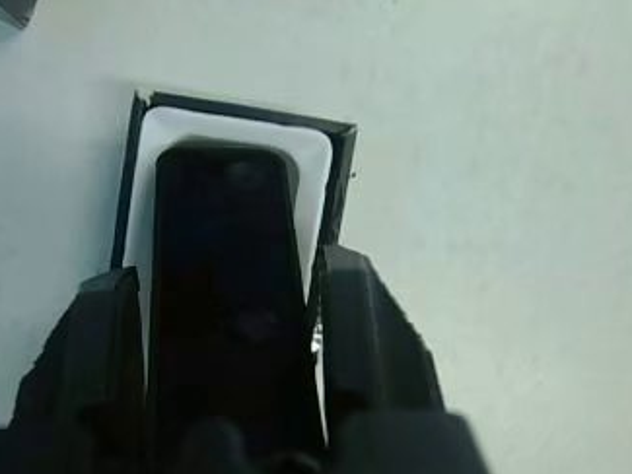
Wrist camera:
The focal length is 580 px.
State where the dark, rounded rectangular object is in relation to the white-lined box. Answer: The dark, rounded rectangular object is in or just above the white-lined box.
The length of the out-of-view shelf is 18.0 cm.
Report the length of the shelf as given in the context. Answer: The shelf is 18.0 cm long.
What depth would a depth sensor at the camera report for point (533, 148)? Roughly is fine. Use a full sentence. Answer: Point (533, 148) is at a depth of 16 cm.
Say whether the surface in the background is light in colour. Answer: Yes, the surface is light in colour.
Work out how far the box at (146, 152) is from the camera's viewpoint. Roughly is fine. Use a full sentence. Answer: Measured from the camera, the box at (146, 152) is 12 cm away.
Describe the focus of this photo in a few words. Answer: Soft and slightly blurry.
